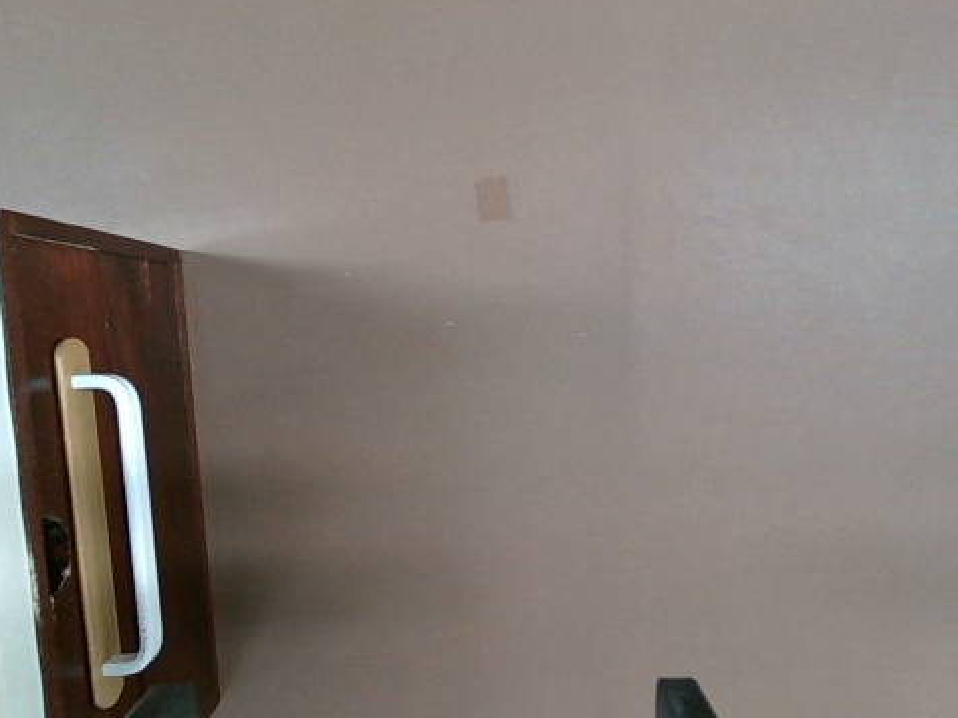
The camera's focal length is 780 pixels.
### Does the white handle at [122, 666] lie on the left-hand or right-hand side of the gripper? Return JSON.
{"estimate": "left"}

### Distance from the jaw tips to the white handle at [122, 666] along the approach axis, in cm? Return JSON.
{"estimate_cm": 26.4}

